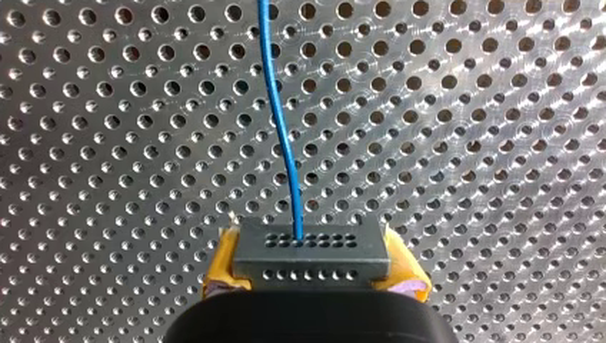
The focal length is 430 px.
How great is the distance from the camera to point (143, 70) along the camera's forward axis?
0.816 feet

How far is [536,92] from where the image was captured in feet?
0.825

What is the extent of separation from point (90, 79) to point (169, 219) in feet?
0.329

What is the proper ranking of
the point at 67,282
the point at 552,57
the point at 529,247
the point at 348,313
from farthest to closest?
the point at 67,282 > the point at 529,247 > the point at 552,57 > the point at 348,313

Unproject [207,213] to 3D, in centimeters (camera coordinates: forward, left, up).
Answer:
(29.1, 6.6, -2.0)

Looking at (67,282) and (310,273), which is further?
(67,282)

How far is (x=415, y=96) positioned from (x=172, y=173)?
6.25 inches

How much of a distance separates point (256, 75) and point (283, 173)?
0.211 feet

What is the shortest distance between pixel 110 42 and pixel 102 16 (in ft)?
0.045

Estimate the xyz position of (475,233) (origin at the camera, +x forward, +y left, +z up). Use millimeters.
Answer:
(295, -117, -34)

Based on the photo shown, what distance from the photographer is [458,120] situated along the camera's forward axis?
0.852ft

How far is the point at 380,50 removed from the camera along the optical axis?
0.803ft

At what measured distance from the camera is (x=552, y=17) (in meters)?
0.233

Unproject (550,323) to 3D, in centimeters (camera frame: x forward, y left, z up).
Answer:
(33.1, -18.8, -10.7)

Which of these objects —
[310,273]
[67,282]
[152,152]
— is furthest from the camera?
[67,282]

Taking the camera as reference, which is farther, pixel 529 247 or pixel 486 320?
pixel 486 320

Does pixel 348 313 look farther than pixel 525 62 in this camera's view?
No

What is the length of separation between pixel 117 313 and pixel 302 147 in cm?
20.0

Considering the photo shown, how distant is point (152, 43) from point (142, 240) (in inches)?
5.34

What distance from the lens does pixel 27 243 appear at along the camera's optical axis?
30.5 centimetres

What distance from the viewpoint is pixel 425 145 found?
0.875 ft

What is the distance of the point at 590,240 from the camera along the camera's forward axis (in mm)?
298

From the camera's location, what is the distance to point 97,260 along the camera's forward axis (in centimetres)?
31.0
